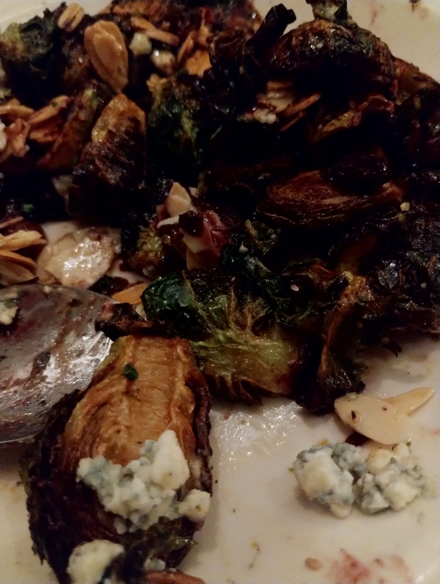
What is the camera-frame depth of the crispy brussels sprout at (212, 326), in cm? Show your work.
Opposite edges: (173, 272), (286, 395)
Physical size parallel to the image plane ≈ 4.4 cm
Size in pixels = √((286 - 173)² + (395 - 272)²) = 167 px
Focal length ≈ 470 px
Distance = focal length × physical size / size in pixels = 470 × 4.4 / 167 = 12.4 cm
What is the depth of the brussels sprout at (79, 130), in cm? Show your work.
Opposite edges: (101, 82), (50, 171)
Physical size parallel to the image plane ≈ 3.2 cm
Size in pixels = √((101 - 50)² + (171 - 82)²) = 103 px
Distance = focal length × physical size / size in pixels = 470 × 3.2 / 103 = 14.6 cm
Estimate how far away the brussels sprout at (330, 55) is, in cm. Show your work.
Opposite edges: (269, 52), (393, 63)
Physical size parallel to the image plane ≈ 4.4 cm
Size in pixels = √((393 - 269)² + (63 - 52)²) = 124 px
Distance = focal length × physical size / size in pixels = 470 × 4.4 / 124 = 16.7 cm
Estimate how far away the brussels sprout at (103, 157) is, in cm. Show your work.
Opposite edges: (139, 106), (87, 219)
Physical size parallel to the image plane ≈ 3.7 cm
Size in pixels = √((139 - 87)² + (219 - 106)²) = 124 px
Distance = focal length × physical size / size in pixels = 470 × 3.7 / 124 = 14.0 cm
